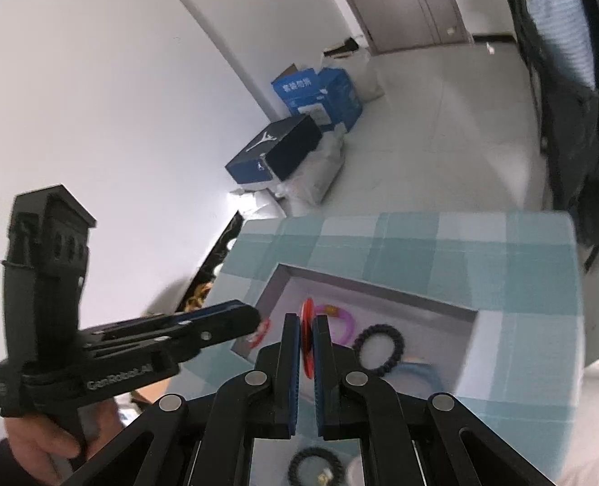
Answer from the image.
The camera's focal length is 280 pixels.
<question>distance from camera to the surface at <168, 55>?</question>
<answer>831 mm</answer>
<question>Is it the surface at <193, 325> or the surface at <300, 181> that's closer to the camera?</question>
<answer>The surface at <193, 325></answer>
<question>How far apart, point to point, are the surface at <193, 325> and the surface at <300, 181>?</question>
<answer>915 mm</answer>
